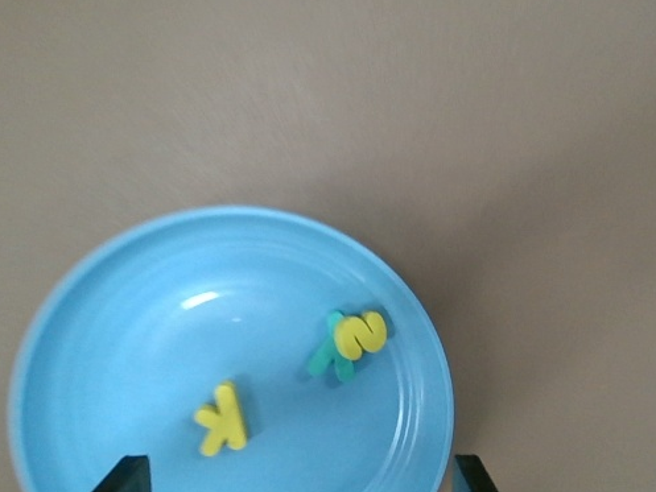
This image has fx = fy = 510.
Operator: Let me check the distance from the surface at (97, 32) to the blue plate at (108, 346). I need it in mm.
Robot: Straight line: 145 millimetres.
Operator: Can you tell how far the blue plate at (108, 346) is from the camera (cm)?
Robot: About 24.1 centimetres.
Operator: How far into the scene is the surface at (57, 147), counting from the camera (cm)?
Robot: Its depth is about 23.9 centimetres.
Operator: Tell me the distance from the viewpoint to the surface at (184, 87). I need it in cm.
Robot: Depth: 24.2 centimetres.
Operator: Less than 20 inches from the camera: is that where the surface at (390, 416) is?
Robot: yes
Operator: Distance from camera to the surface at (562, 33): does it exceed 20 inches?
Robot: no
